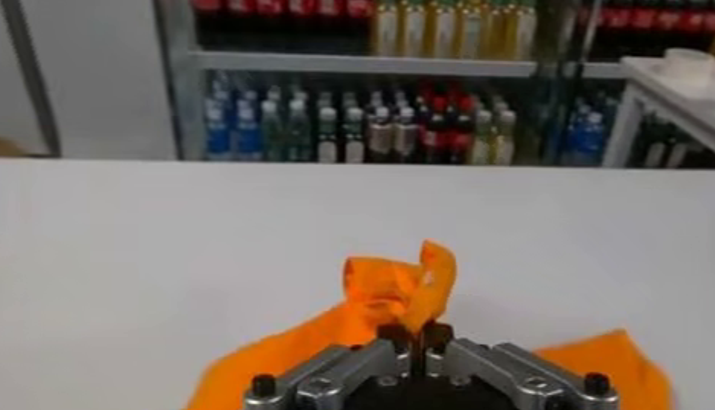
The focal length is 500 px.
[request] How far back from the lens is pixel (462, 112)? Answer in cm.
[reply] approximately 134.5 centimetres
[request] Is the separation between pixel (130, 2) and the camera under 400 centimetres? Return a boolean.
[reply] true
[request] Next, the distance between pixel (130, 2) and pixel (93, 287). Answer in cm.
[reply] approximately 151.7 centimetres
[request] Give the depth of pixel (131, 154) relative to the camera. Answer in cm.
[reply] approximately 194.7 centimetres
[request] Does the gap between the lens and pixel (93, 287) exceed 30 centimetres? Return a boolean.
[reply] true
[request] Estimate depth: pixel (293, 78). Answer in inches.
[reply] approximately 57.6 inches
